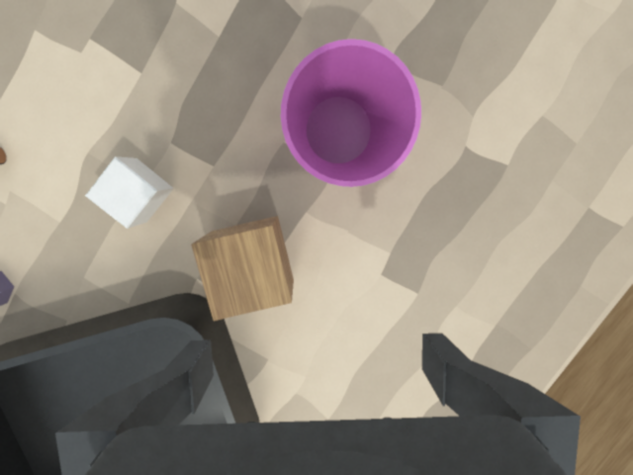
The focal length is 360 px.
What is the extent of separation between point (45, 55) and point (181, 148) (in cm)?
10.9

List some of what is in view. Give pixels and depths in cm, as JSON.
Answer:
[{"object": "tray", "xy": [107, 371], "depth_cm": 29.3}, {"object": "cube", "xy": [129, 191], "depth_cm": 23.9}, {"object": "cup", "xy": [350, 113], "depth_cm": 26.4}, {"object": "block", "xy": [244, 268], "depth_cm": 23.2}]

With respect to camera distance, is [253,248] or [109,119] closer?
[253,248]

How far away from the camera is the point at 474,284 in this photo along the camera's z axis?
0.966 ft

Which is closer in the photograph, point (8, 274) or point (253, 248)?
point (253, 248)

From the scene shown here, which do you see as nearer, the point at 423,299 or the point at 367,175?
the point at 367,175

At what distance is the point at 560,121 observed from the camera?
274 mm

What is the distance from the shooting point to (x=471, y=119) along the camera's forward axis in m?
0.271

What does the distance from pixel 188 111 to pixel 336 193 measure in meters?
0.123

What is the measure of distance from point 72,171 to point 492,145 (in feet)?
1.027

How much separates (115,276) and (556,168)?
1.152ft

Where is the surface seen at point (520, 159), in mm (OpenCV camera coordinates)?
(156, -59, 278)

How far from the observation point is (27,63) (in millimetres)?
254

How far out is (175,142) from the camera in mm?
267

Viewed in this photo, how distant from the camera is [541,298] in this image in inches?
11.76

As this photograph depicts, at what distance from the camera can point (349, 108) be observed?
0.863 feet

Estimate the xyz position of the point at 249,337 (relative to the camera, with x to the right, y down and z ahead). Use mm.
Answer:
(-54, 82, 296)

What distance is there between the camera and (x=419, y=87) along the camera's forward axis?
0.266 metres
